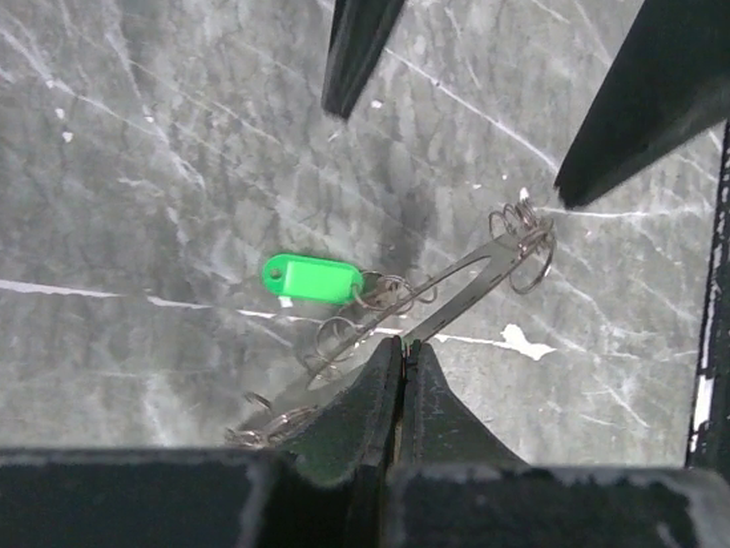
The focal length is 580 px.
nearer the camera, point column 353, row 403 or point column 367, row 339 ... point column 353, row 403
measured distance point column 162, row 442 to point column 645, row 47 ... 10.2in
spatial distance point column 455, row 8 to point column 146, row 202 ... 7.5in
